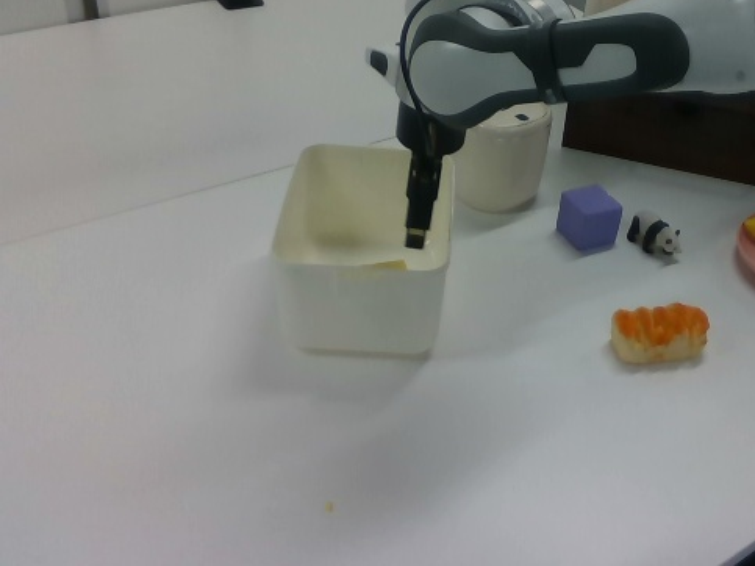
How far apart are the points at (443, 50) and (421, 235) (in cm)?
29.1
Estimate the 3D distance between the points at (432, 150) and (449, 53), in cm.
21.3
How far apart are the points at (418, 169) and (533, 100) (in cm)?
25.7
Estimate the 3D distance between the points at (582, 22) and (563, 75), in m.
0.043
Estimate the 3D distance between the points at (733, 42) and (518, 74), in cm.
17.1
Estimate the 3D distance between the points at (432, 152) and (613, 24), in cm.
32.4
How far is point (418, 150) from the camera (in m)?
0.987
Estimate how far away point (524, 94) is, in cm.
77.1
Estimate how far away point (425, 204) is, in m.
0.983
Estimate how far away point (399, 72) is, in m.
0.955
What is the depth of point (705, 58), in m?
0.707
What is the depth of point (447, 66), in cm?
78.8
